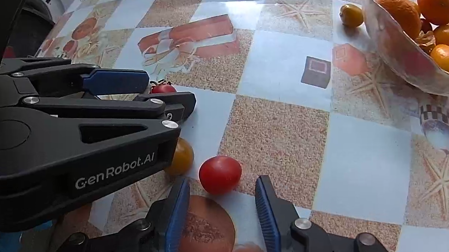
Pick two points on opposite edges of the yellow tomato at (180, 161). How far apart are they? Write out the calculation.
Actual size ~ 2.3 cm
Edges: (174, 176), (189, 143)
Size in pixels = sqrt((189 - 174)**2 + (176 - 143)**2) = 36 px
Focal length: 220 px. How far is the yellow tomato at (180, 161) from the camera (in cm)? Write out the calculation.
Distance from the camera = focal length * actual size / size in pixels = 220 * 2.3 / 36 = 14.1 cm
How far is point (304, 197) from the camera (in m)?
0.118
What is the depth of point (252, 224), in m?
0.120
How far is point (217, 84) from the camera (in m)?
0.160
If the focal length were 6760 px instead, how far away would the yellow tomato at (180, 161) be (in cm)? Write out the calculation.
Distance from the camera = focal length * actual size / size in pixels = 6760 * 2.3 / 36 = 431.9 cm
